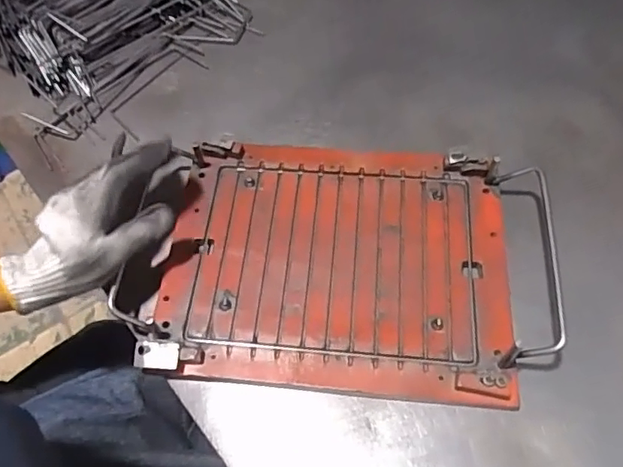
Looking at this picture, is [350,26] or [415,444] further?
[350,26]

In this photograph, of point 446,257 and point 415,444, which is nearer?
point 415,444

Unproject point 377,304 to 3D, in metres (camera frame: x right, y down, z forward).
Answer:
(0.057, 0.061, 0.481)

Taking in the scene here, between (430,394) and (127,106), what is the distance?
1.444 feet

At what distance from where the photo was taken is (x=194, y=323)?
1.558 ft

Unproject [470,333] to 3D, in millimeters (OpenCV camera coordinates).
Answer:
(132, 84, 468)

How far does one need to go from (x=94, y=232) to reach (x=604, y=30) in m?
0.632

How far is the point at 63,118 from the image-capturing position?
616 millimetres

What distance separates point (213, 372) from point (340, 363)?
0.105m

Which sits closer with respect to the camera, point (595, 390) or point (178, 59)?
point (595, 390)

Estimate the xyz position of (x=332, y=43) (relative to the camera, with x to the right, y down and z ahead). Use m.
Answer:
(0.026, -0.238, 0.694)

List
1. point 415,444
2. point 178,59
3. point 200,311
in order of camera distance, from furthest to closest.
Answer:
point 178,59 > point 200,311 > point 415,444

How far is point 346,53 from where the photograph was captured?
2.243 feet

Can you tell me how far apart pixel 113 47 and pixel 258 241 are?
324 mm

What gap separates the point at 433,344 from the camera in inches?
18.12

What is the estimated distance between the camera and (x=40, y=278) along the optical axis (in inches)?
16.98

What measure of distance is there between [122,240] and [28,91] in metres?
0.314

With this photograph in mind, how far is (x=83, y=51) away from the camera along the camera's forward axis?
642mm

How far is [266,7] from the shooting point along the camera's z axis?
73.5cm

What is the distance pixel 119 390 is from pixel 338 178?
1.025 ft

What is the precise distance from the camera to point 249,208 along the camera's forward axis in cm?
53.0

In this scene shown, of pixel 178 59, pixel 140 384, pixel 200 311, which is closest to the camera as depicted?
pixel 200 311

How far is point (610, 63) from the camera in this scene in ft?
2.152
